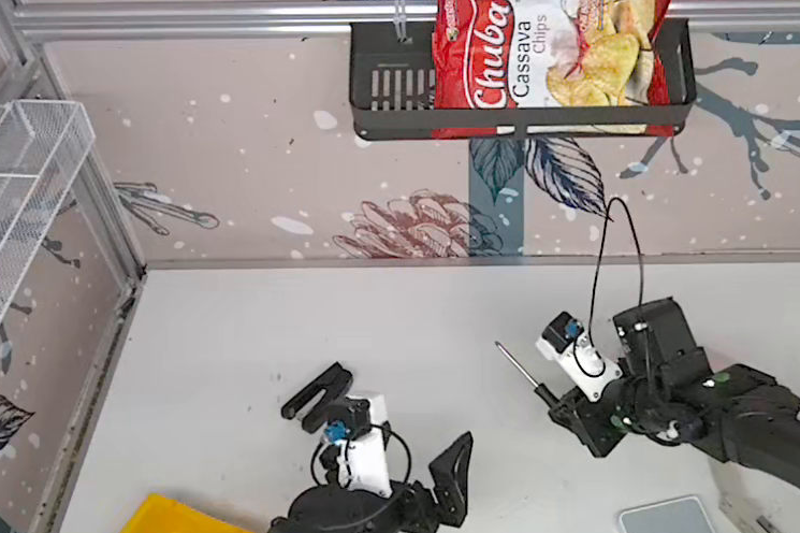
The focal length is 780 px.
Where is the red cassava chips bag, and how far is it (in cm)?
(500, 42), 89.0 cm
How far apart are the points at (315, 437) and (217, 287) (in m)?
0.348
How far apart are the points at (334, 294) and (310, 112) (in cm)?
29.8
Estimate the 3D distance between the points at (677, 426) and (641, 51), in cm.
44.6
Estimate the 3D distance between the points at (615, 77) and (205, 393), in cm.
68.0
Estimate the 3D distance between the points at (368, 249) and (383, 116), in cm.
34.6
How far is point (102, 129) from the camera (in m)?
1.063
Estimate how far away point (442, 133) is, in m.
0.929
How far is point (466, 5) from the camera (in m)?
0.874
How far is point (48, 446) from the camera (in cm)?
106.4
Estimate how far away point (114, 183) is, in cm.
115.7
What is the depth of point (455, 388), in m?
1.080
